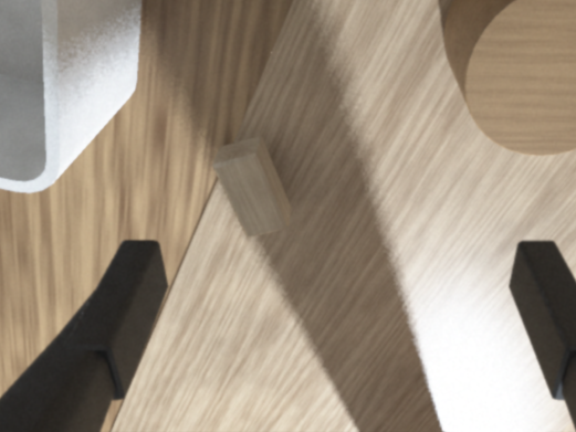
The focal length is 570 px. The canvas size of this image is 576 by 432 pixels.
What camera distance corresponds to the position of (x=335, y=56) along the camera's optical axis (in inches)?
8.50

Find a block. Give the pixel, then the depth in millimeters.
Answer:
(252, 187), 231 millimeters

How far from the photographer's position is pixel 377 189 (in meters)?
0.25

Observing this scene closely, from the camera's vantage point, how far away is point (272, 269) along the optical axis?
0.911 ft

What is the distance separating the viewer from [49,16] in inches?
5.87

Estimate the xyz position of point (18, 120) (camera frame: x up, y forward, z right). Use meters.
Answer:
(0.033, 0.207, -0.094)

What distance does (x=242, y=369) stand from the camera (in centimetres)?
32.0

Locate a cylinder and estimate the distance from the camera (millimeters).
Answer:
(545, 53), 160 millimeters

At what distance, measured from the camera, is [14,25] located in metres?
0.22

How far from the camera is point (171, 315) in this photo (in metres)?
0.30

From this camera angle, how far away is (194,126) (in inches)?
9.45
